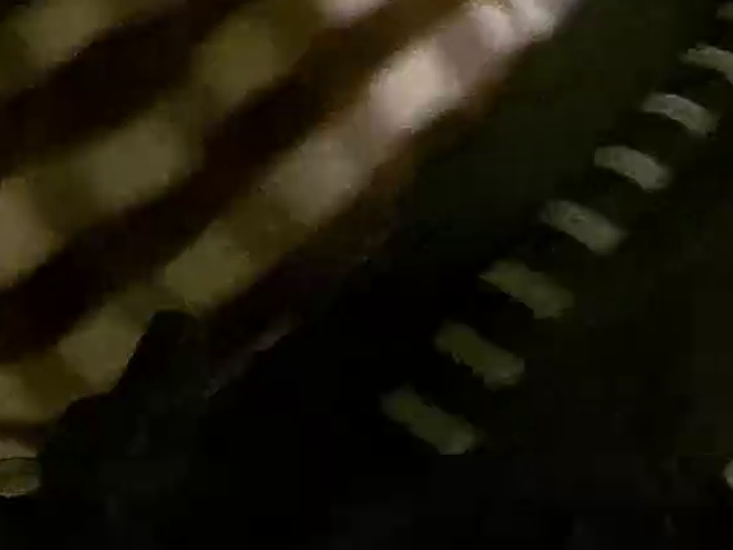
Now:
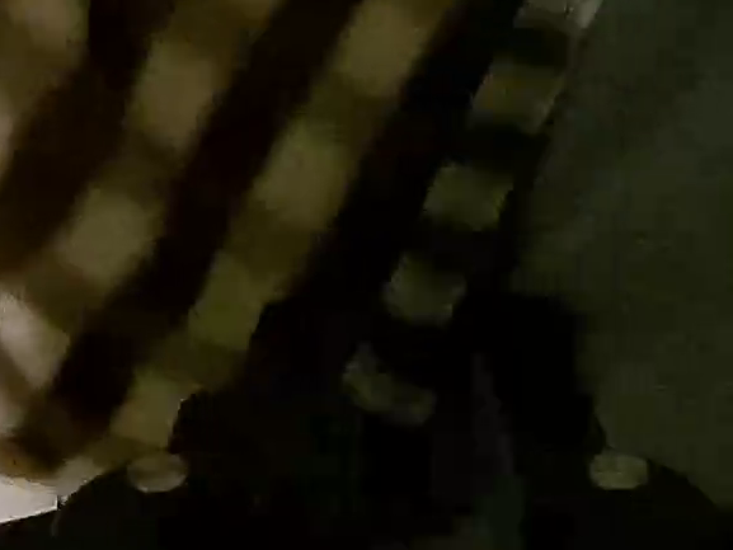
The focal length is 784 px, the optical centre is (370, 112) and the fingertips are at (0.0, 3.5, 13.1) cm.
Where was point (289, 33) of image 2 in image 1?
[347, 52]
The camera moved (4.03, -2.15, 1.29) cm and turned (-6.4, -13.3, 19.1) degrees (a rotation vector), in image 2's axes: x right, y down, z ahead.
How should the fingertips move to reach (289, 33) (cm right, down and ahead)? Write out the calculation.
Same point in image 1: (347, 52)
Lens distortion: small
With the camera's turn undone = (347, 52) rotated by (6.4, 13.3, -19.1) degrees = (495, -57)
Disparity in x = 495 - 289 = 206 px
Pixels from centre = 495 - 370 = 125 px
Depth = (focal length × move right - pixels from centre × move ahead) / disparity = (784 × 4.03 - 125 × 1.29) / 206 = (3159.52 - 161.25) / 206 = 2998.27 / 206 = 14.6 cm
Right of the camera = (x - centre x) × depth / focal length = (289 - 370) × 14.6 / 784 = -1.5 cm
Down from the camera = (y - centre y) × depth / focal length = (33 - 112) × 14.6 / 784 = -1.5 cm
From the fingertips = (right, down, depth) - fingertips = (-1.5, -1.5, 14.6) - (0.0, 3.5, 13.1) = (-1.5, -5.0, 1.5) cm
Between the fingers? no
